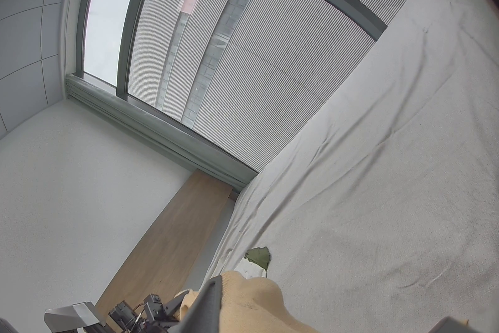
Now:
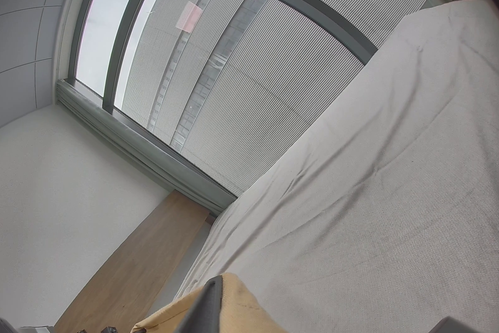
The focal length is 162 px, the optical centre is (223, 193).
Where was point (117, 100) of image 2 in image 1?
[131, 88]
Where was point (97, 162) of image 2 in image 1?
[118, 149]
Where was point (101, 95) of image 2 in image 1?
[113, 84]
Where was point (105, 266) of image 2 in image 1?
[140, 246]
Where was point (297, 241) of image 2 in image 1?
[332, 194]
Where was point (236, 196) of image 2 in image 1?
[257, 171]
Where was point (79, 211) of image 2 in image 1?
[107, 197]
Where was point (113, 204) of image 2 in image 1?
[140, 187]
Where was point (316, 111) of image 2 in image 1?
[332, 84]
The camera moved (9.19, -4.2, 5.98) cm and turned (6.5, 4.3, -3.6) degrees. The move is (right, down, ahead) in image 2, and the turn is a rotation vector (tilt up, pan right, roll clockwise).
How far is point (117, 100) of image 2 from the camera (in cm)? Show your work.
Same point in image 1: (131, 88)
Lens distortion: too large to triangulate
Estimated depth ≈ 132.2 cm
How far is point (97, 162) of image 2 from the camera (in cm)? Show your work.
Same point in image 1: (118, 149)
Lens distortion: too large to triangulate
Estimated depth ≈ 126.3 cm
